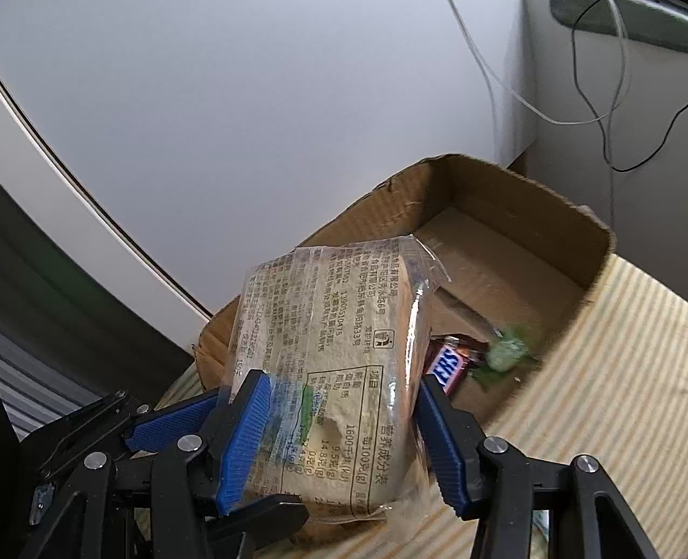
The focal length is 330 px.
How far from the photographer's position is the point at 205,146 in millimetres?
223

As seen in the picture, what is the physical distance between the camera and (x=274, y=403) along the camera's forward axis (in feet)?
0.389

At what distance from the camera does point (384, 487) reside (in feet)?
0.301

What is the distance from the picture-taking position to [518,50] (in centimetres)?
37.6

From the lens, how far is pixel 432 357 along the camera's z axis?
0.663 feet

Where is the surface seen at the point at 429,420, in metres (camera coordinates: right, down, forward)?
(0.027, 0.044, 0.094)

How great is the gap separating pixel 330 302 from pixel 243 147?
18.0 centimetres

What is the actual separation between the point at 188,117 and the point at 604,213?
66.8 centimetres

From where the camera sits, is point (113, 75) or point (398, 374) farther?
point (113, 75)

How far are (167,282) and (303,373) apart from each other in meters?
0.196

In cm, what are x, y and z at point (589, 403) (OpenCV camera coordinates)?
(16.0, 7.8, 16.0)

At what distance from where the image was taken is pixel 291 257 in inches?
5.95

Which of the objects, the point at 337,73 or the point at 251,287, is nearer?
the point at 251,287

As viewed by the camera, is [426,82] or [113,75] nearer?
[113,75]

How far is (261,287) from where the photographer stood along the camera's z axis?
0.152m

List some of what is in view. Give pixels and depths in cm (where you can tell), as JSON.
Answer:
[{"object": "open cardboard box", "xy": [524, 199], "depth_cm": 22.0}, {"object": "striped mat", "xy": [631, 358]}, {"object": "green wrapper", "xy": [507, 353], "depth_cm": 19.4}]

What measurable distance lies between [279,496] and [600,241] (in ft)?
0.738

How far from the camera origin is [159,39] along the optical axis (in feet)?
0.512
